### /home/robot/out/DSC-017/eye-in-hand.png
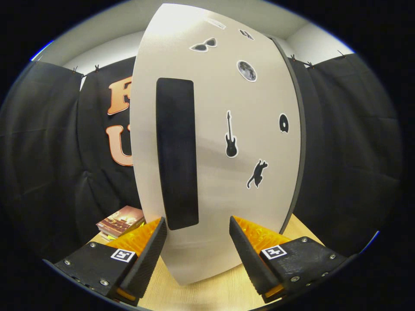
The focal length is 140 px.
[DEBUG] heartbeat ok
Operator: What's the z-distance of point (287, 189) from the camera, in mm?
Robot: Approximately 287 mm.
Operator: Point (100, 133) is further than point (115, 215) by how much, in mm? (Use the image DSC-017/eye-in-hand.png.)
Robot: Approximately 241 mm.
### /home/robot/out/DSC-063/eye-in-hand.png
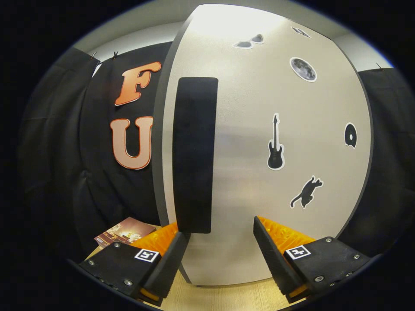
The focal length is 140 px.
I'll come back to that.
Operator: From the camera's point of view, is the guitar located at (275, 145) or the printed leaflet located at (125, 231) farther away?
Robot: The printed leaflet.
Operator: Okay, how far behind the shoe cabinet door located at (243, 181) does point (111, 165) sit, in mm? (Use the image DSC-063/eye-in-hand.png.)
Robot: Approximately 545 mm.
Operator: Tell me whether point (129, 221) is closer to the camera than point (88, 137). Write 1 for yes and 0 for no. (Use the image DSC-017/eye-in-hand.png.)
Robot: 1
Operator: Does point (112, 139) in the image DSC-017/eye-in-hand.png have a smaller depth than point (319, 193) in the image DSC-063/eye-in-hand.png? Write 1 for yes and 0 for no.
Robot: 0
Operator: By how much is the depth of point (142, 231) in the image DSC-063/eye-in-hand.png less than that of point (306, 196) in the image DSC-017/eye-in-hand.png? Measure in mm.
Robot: 398 mm.
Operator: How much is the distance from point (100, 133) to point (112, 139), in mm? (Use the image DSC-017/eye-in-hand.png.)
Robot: Approximately 138 mm.
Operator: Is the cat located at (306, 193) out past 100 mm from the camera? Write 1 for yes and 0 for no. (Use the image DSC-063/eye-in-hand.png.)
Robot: 1
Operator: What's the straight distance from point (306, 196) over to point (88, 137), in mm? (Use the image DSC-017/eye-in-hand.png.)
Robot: Approximately 1701 mm.
